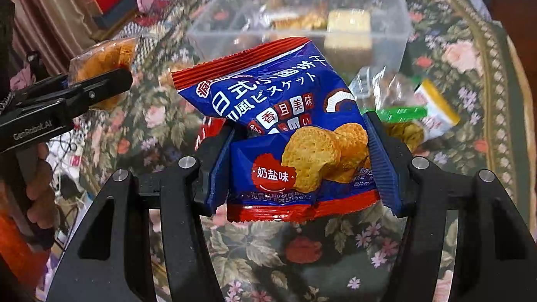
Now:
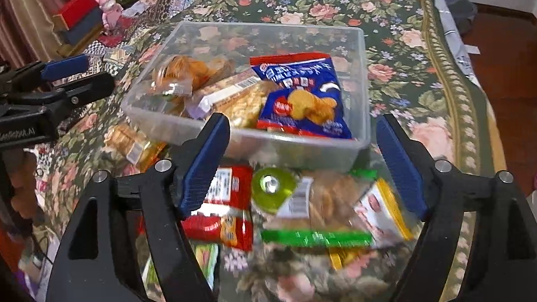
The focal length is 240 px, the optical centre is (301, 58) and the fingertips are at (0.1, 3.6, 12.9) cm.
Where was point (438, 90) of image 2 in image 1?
[463, 24]
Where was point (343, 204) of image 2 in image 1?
[400, 91]
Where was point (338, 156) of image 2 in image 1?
[387, 50]
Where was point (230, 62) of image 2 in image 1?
[282, 1]
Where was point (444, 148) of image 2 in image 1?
[473, 62]
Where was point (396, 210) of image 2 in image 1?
[442, 103]
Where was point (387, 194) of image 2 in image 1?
[432, 91]
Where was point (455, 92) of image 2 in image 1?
[478, 26]
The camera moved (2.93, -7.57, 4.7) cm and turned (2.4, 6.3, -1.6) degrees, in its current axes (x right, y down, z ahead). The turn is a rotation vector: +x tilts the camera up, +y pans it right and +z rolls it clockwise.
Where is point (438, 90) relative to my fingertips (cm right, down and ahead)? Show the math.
Match in image 1: (463, 24)
Lens distortion: too large to triangulate
Depth by eye ≈ 28.7 cm
Right of the camera ≈ 18.6 cm
Down from the camera ≈ 4.4 cm
Offset = (right, down, depth) - fingertips = (18.6, 4.4, 28.7) - (0.1, 3.6, 12.9) = (18.5, 0.8, 15.8) cm
Between the fingers? no
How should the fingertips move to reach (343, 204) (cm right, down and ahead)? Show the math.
Match in image 1: (400, 91)
Lens distortion: too large to triangulate
Depth by eye ≈ 15.9 cm
Right of the camera ≈ 3.3 cm
Down from the camera ≈ 11.3 cm
Offset = (right, down, depth) - fingertips = (3.3, 11.3, 15.9) - (0.1, 3.6, 12.9) = (3.2, 7.7, 3.0) cm
Between the fingers? no
